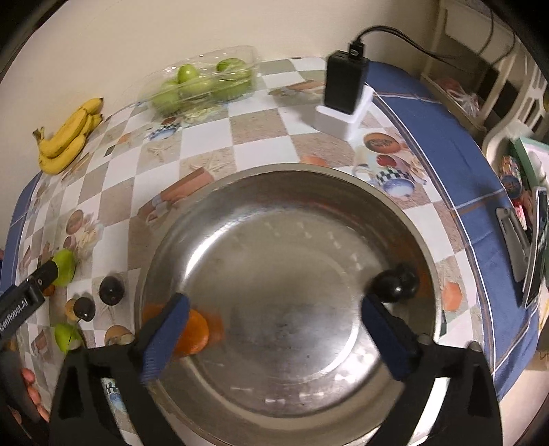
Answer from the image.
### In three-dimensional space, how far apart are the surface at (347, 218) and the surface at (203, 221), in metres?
Looks like 0.123 meters.

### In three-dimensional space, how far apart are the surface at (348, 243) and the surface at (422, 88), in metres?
Looks like 0.439 meters.

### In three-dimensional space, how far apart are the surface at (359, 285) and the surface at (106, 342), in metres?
Looks like 0.258 meters.

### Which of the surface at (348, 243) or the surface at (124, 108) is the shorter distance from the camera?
The surface at (348, 243), I think.

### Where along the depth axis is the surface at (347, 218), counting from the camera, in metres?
Depth: 0.175 meters.

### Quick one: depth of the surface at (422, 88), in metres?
Roughly 0.288 meters from the viewpoint.

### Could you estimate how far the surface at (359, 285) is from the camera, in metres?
Around 0.159 meters.

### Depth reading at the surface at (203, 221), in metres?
0.170 meters.

